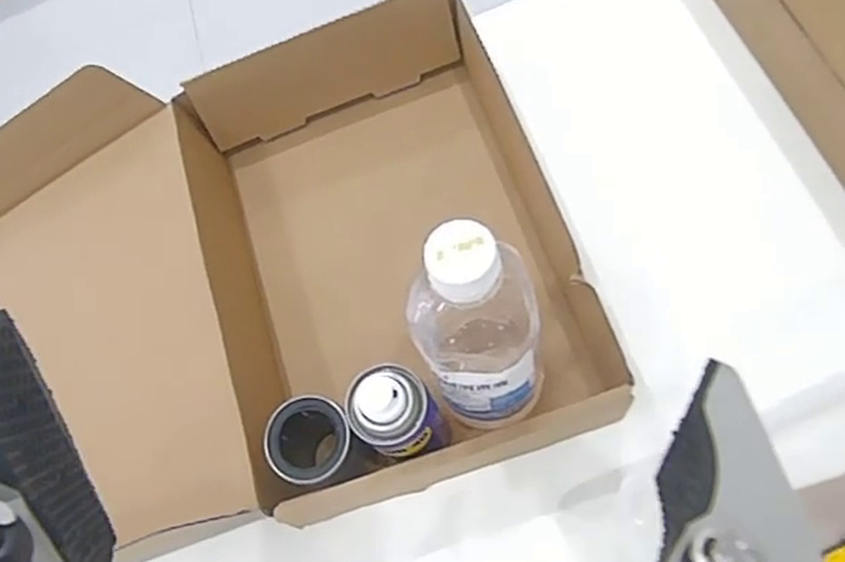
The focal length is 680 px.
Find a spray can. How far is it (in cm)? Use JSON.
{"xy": [394, 414], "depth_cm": 33.9}
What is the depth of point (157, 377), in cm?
43.0
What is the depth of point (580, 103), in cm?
49.3
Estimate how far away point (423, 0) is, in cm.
47.3
